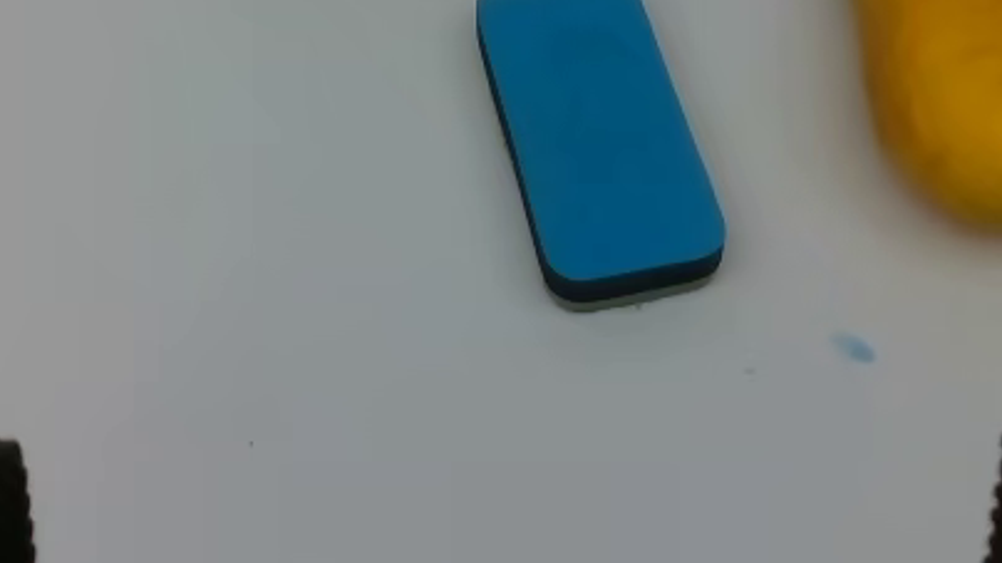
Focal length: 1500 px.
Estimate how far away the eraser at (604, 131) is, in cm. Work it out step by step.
True size ≈ 5.0 cm
Opposite edges: (511, 158), (683, 109)
Apparent size = √((683 - 511)² + (158 - 109)²) = 179 px
Distance = focal length · true size / apparent size = 1500 · 5.0 / 179 = 41.9 cm
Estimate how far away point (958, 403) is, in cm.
38.2
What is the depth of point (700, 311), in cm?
40.1
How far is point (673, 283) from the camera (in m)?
0.400
